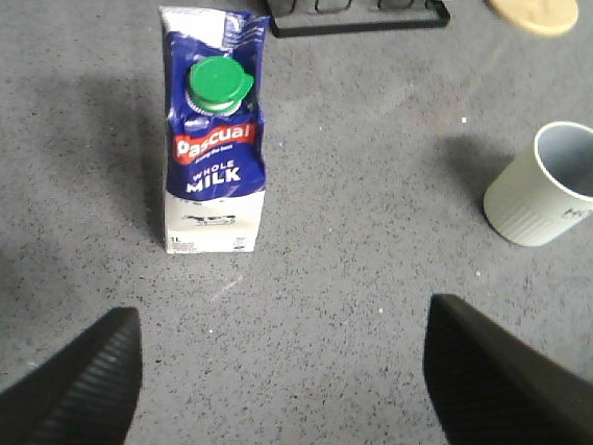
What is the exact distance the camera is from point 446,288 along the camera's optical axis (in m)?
0.465

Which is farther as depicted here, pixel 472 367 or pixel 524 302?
pixel 524 302

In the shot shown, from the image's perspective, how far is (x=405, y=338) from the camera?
437 millimetres

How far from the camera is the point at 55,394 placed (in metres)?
0.077

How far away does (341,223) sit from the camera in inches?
18.89

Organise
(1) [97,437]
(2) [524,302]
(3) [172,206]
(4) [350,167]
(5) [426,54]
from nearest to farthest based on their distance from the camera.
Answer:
1. (1) [97,437]
2. (3) [172,206]
3. (2) [524,302]
4. (4) [350,167]
5. (5) [426,54]

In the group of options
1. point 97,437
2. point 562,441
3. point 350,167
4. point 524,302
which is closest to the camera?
point 562,441

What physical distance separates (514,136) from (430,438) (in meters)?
0.338

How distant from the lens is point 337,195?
0.494 m

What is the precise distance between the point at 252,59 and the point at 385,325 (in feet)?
0.836

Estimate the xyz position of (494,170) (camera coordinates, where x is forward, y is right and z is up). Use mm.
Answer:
(539, 209, 55)

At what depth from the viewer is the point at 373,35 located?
60.6 cm

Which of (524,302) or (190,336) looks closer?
(190,336)

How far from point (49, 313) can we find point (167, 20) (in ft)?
0.794

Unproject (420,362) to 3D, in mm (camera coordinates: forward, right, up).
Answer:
(433, 103, -116)

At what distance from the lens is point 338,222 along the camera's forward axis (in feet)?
1.574

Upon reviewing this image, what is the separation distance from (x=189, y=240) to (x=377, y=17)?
383 millimetres

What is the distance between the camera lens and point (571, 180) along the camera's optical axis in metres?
0.493

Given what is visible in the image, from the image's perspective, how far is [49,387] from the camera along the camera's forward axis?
79 millimetres

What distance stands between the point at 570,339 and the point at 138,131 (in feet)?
1.426

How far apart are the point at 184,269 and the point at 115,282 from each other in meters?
0.055

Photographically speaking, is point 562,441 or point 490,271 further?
point 490,271

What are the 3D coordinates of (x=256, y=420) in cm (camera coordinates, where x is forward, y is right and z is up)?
(38.8, -2.9, -14.7)
